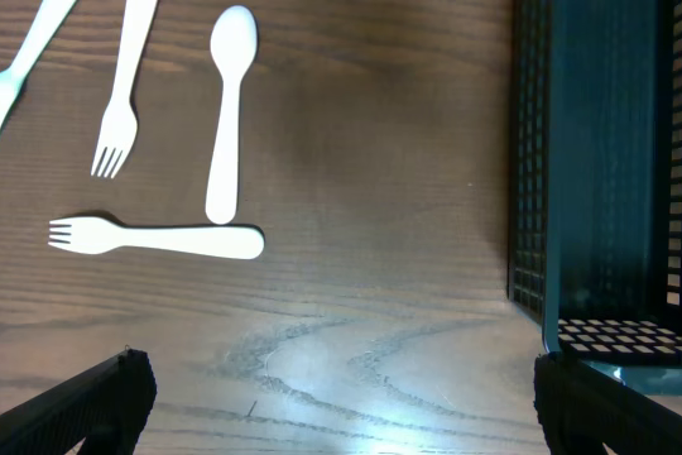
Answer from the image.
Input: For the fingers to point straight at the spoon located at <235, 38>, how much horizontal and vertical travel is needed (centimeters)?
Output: 7.4 cm left and 6.5 cm up
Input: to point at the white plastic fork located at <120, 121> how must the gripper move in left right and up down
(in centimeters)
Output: 15.9 cm left and 1.0 cm up
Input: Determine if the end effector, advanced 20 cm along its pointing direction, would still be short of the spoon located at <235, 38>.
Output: yes
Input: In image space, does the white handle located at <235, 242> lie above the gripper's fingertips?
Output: yes
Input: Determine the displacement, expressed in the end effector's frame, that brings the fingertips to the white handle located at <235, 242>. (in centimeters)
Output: 7.4 cm left, 6.9 cm down and 19.4 cm forward
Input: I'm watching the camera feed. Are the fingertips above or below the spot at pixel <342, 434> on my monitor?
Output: above
